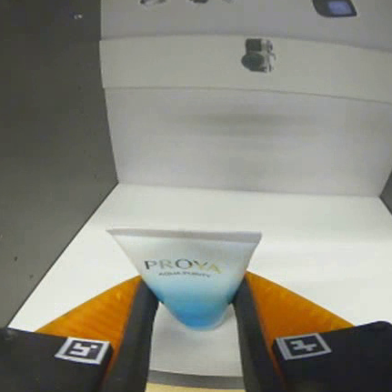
Operator: Give me the depth of the white floor seen at <331, 247>. (in mm)
Robot: About 271 millimetres.
Operator: What's the range from the camera to point <180, 364>, in mm?
Robot: About 172 millimetres.
Operator: Quick one: point <46, 303> nearer the lens than point <92, 367>?
Robot: No.
Operator: Which one is closer up, point <279, 313> or point <295, 24>?
Robot: Point <279, 313>.
Operator: Is it more than 100 millimetres from the camera to point <66, 99>?
Robot: Yes.
Operator: So how far away from us is point <114, 175> in this picture, in mm?
Robot: About 374 millimetres.
